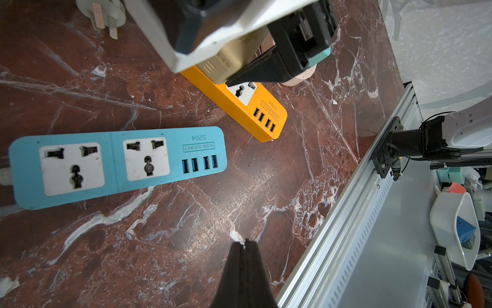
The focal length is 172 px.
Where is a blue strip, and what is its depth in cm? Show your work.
Location: (117, 159)
Edges: (115, 131), (121, 192)
Apparent size = √((121 − 115)² + (192 − 131)²) = 61 px
Actual size ≈ 4.9 cm
Distance = focal length × actual size / apparent size = 172 × 4.9 / 61 = 13.8 cm
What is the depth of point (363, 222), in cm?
38.5
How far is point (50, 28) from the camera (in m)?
0.151
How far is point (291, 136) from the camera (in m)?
0.293
